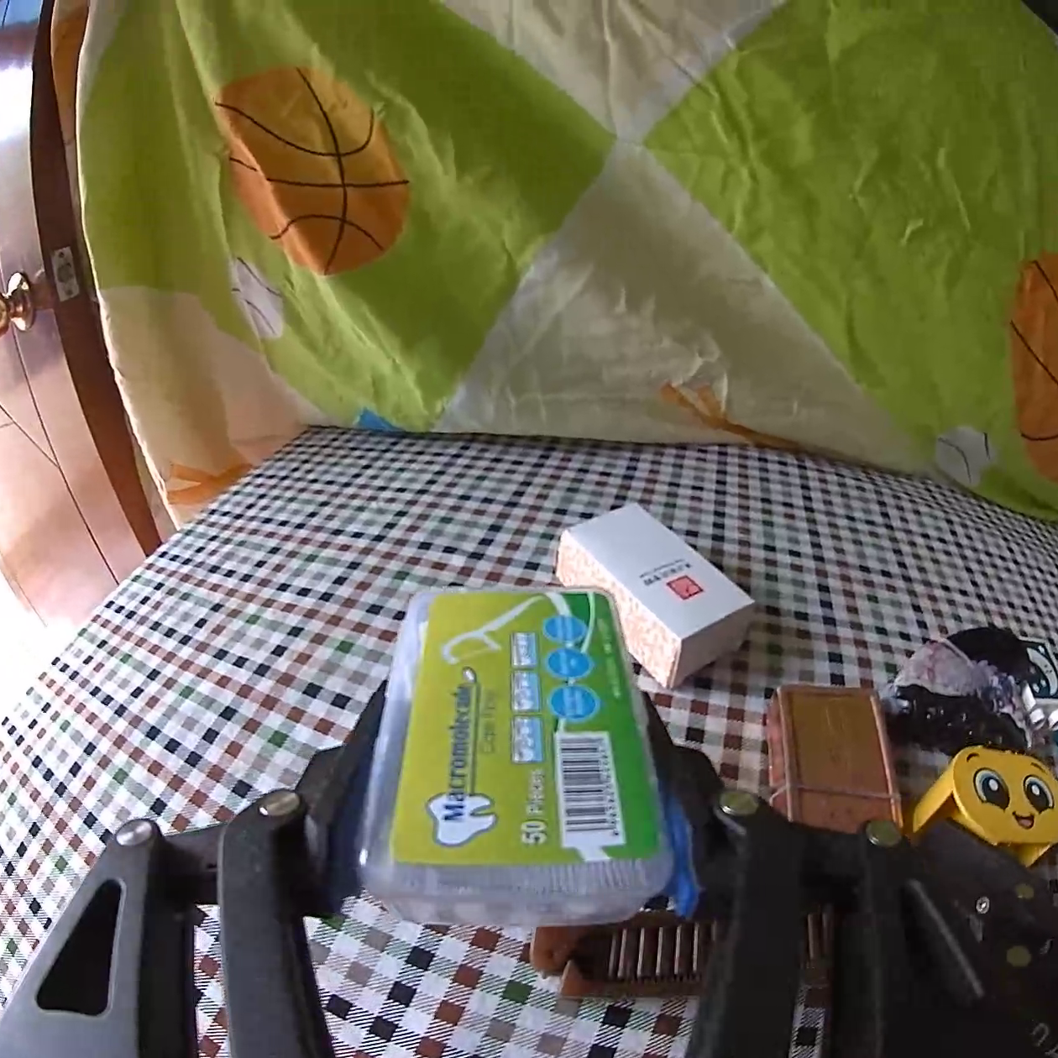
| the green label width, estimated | 0.04m |
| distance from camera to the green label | 0.08m |
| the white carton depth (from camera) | 0.18m |
